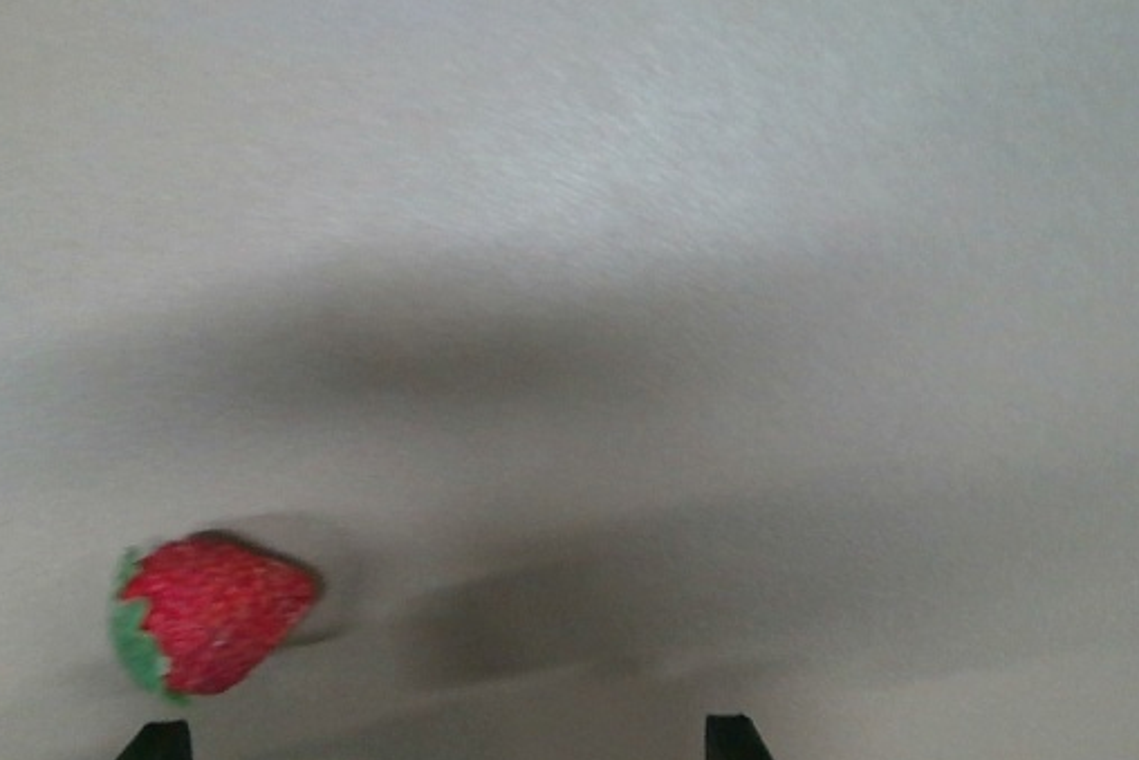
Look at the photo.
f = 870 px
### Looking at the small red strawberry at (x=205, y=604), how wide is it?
3.2 cm.

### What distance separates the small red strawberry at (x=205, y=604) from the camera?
16.2 cm.

